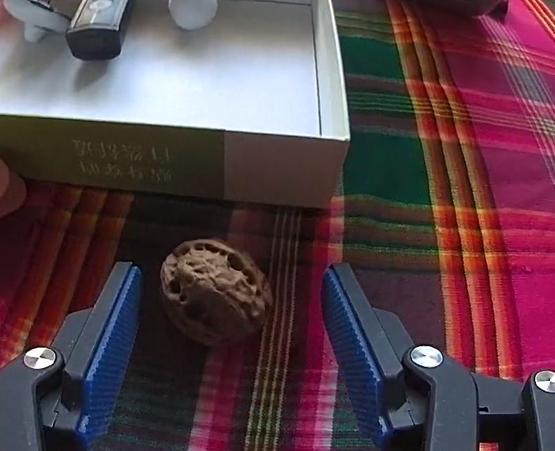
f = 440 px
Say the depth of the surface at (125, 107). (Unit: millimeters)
Around 171 millimeters.

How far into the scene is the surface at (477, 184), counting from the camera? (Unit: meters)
Around 0.169 meters.

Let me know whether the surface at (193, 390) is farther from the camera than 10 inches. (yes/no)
No.

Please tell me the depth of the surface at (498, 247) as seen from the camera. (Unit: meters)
Around 0.153 meters.

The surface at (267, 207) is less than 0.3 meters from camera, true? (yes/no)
Yes.

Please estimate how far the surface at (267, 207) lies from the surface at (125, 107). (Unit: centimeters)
Around 7.7 centimeters.

